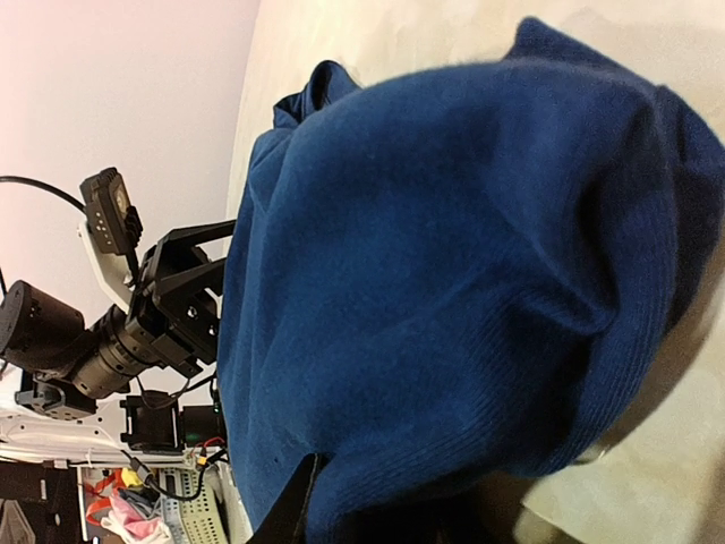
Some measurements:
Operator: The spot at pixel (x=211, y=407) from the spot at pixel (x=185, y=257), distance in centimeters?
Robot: Approx. 31.3 cm.
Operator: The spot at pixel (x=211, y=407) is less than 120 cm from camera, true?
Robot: Yes.
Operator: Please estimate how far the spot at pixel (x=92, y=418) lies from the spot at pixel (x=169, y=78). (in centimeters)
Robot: Approx. 52.5 cm.
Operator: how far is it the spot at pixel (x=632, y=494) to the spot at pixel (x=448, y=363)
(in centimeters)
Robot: Approx. 4.4 cm.
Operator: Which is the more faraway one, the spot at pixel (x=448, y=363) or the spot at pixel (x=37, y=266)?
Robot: The spot at pixel (x=37, y=266).
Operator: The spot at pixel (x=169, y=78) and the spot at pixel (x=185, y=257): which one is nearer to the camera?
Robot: The spot at pixel (x=185, y=257).
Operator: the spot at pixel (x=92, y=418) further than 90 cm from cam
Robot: No.
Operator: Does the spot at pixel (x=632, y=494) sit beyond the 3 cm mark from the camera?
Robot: Yes.
